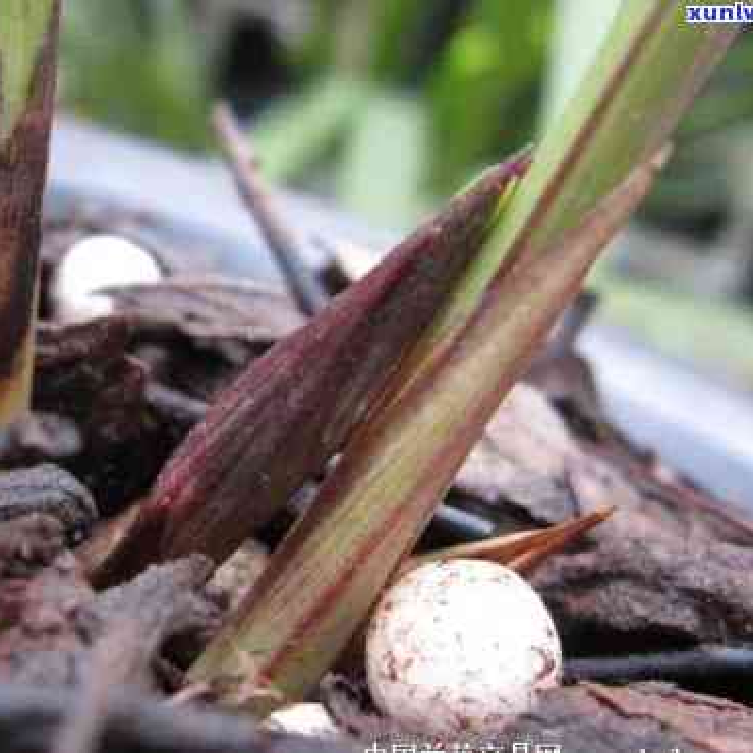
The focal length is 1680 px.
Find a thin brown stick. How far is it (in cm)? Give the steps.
Pixel: (267, 212)
Endpoints: (216, 106), (316, 310)
Apparent size = √((316 − 216)² + (310 − 106)²) = 227 px
True size ≈ 1.2 cm
Depth = focal length × true size / apparent size = 1680 × 1.2 / 227 = 8.9 cm
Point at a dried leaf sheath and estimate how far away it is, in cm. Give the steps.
Pixel: (397, 477)
Endpoints: (243, 680), (642, 167)
Apparent size = √((642 − 243)² + (680 − 167)²) = 650 px
True size ≈ 2.4 cm
Depth = focal length × true size / apparent size = 1680 × 2.4 / 650 = 6.2 cm
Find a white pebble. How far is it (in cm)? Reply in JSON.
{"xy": [460, 648], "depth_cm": 6.3}
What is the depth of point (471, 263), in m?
0.061
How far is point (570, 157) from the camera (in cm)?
5.8
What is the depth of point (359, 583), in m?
0.062
